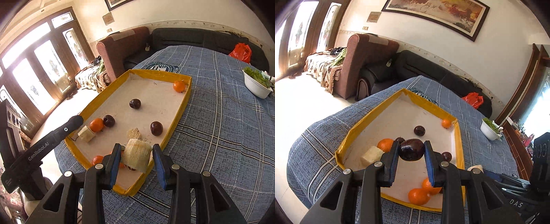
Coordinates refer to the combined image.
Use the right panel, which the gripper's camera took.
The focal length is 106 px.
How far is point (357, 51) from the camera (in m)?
0.910
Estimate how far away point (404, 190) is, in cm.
14.9
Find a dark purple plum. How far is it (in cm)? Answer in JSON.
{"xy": [411, 150], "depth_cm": 10.7}
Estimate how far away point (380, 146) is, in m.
0.171
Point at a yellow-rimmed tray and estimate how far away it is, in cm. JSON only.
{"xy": [343, 144], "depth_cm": 12.6}
